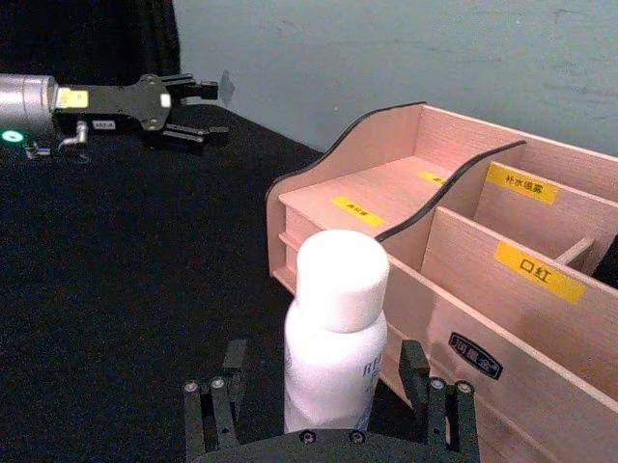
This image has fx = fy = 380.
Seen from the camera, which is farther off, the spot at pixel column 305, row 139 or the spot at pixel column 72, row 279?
spot at pixel column 305, row 139
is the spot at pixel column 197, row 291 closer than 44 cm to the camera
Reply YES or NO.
YES
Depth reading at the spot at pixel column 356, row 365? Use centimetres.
14.7
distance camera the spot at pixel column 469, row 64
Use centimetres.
40.4
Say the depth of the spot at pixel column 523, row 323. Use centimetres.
23.3
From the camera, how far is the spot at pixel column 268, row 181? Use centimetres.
52.9
